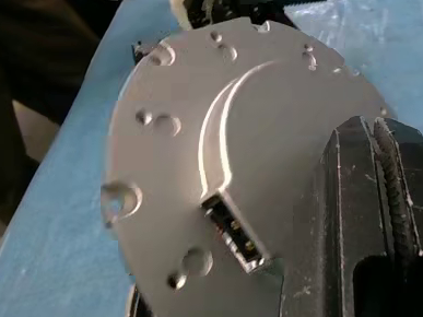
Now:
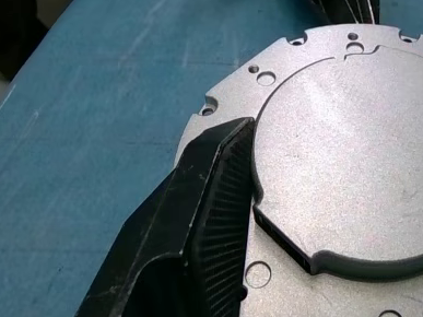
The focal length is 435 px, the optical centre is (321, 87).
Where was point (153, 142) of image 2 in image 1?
hidden
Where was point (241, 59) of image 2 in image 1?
hidden
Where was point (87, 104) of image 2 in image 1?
[68, 249]
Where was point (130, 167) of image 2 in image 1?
[112, 301]
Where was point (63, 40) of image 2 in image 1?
[41, 194]
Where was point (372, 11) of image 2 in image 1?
hidden
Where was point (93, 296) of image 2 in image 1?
on the gripper
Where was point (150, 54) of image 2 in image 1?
hidden
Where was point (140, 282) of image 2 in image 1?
on the gripper
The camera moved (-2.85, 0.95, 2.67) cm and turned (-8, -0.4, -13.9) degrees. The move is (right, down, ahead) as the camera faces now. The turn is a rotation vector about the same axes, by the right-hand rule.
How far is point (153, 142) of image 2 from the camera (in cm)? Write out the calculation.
Same point in image 1: hidden, so can't triangulate
Depth by eye ≈ 15.8 cm
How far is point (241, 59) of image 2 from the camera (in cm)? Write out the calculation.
Same point in image 1: hidden, so can't triangulate
Depth by eye ≈ 18.8 cm
